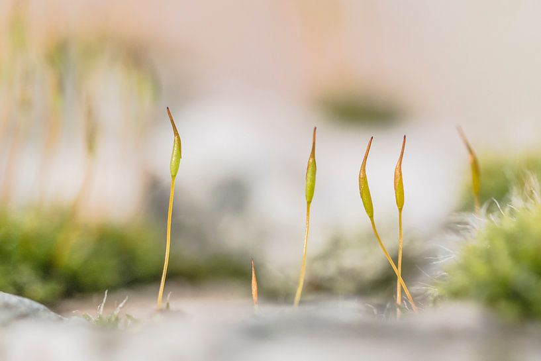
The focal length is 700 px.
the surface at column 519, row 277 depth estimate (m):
0.035
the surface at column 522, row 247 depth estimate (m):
0.036
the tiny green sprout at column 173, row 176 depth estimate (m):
0.040
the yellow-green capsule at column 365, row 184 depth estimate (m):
0.040
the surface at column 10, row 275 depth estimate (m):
0.055
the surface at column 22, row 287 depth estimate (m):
0.056
